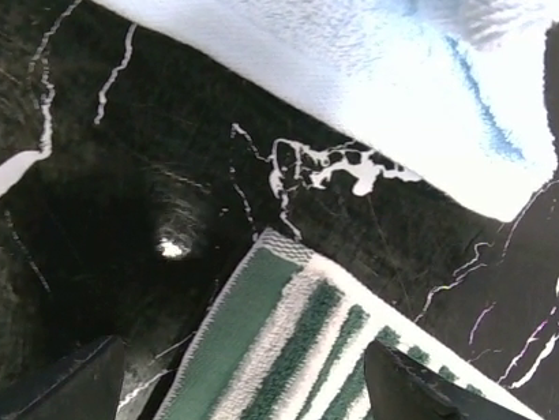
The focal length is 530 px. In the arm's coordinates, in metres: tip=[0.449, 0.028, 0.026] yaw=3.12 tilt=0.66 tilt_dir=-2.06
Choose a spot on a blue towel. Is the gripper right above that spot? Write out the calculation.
Blue towel: pixel (412, 52)
Where the gripper would land: (226, 338)
Error right in the picture ≈ 0.044 m
Error up in the picture ≈ 0.081 m
Picture right, in the arm's axes = (cos(yaw), sin(yaw)) = (cos(3.12), sin(3.12)) = (-1.000, 0.022)
Picture up, in the arm's axes = (-sin(yaw), cos(yaw)) = (-0.022, -1.000)
Move = error right × picture right + error up × picture up = 0.044 × (-1.000, 0.022) + 0.081 × (-0.022, -1.000) = (-0.046, -0.080) m
Target = tip + move = (0.449, 0.028) + (-0.046, -0.080) = (0.403, -0.052) m
Distance to move = √((-0.046)² + (-0.080)²) = 0.092 m
Lined up (within 0.02 m)? 0.092 ≥ 0.02, so no
